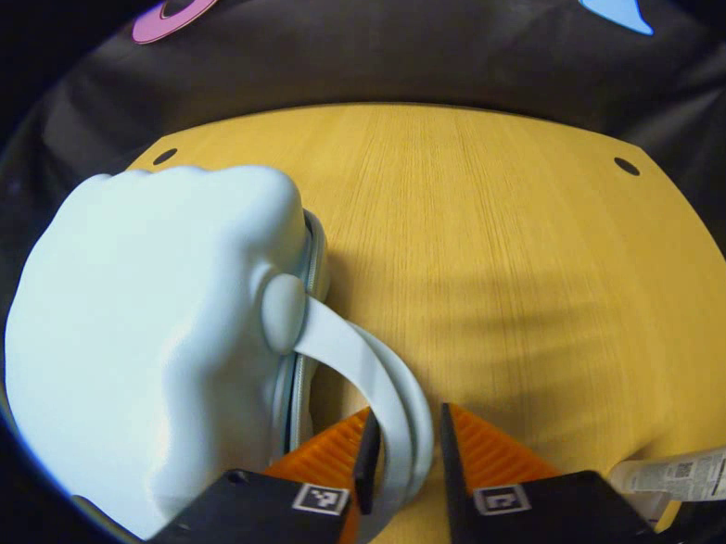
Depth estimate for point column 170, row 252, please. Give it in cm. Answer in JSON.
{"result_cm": 10.5}
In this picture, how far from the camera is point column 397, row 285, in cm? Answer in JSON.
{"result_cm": 21.6}
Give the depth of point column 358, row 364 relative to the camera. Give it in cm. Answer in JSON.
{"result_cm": 11.7}
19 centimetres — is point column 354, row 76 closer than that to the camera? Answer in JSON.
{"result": false}
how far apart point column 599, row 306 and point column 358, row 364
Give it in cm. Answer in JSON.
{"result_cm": 21.2}
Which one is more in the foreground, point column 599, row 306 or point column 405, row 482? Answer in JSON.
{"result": "point column 405, row 482"}
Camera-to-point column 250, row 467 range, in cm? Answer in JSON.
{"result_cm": 9.0}
